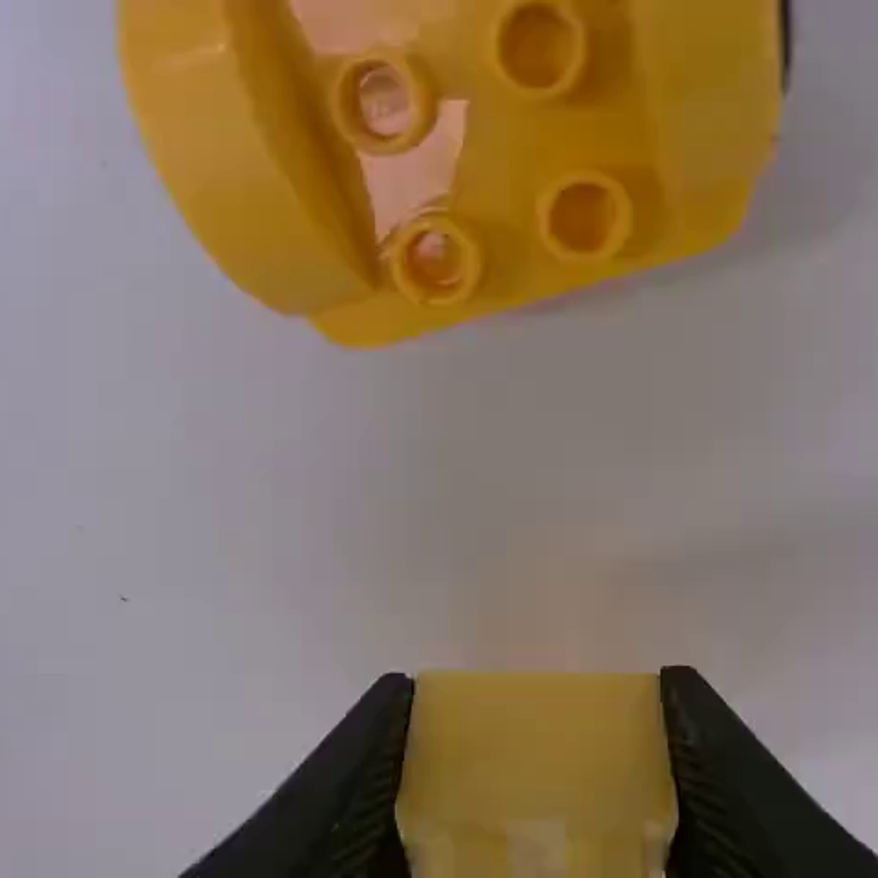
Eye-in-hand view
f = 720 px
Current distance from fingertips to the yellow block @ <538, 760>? 1.2cm
